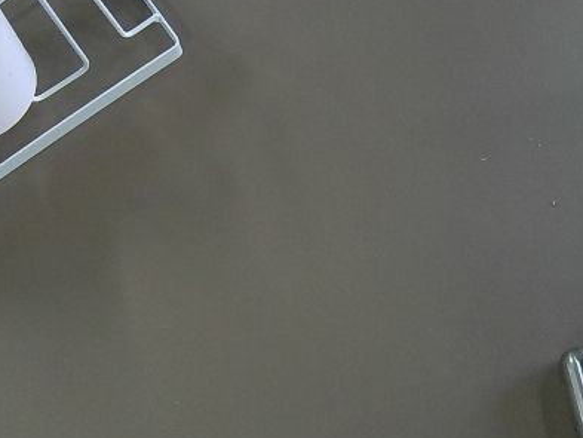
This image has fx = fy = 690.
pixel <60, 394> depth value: 40.6 centimetres.
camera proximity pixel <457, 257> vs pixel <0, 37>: Pixel <0, 37>.
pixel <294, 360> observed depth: 41.0 centimetres.
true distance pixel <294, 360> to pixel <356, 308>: 4.9 centimetres.
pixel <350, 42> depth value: 45.7 centimetres.
